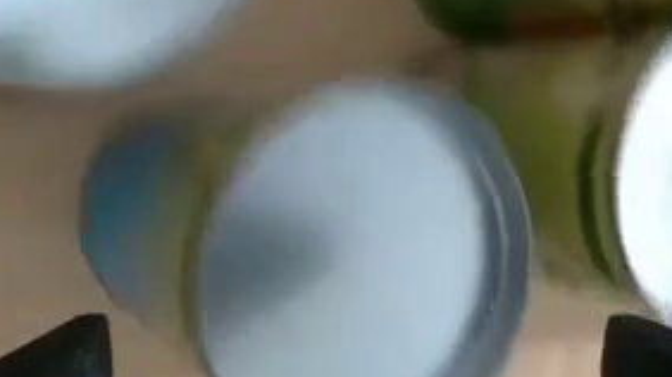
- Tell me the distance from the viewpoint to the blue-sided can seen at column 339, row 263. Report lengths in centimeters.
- 14.1 cm
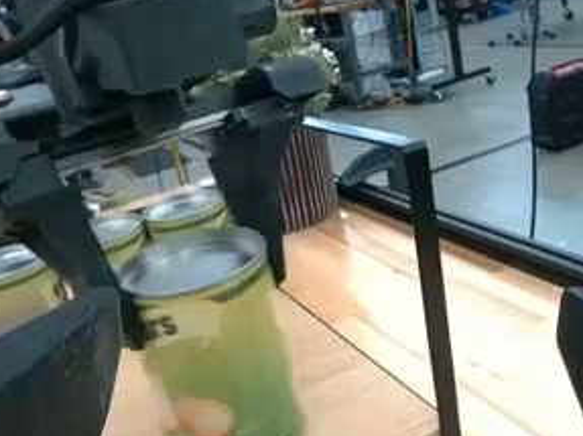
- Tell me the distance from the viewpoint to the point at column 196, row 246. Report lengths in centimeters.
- 30.0 cm
